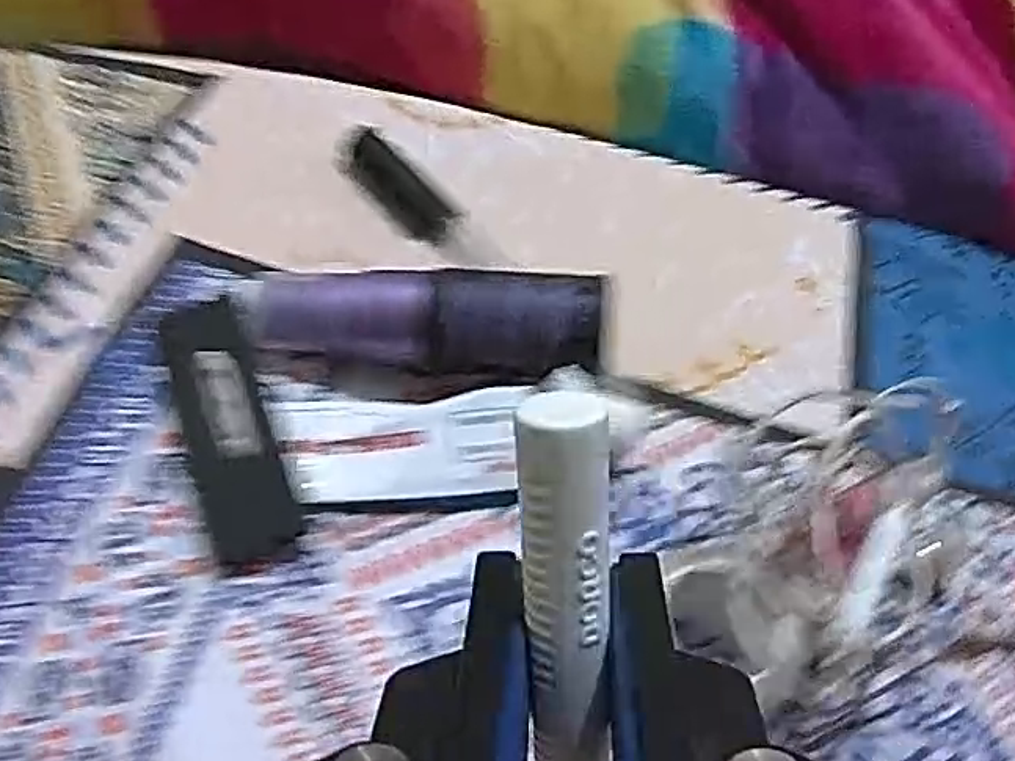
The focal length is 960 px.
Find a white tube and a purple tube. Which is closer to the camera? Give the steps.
White tube: at (567, 553), depth ~ 9.1 cm
Purple tube: at (454, 319), depth ~ 22.2 cm
Comparison: 9.1 < 22.2
Answer: white tube
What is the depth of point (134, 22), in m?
0.34
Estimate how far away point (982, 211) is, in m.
0.36
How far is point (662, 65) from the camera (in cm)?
36.3
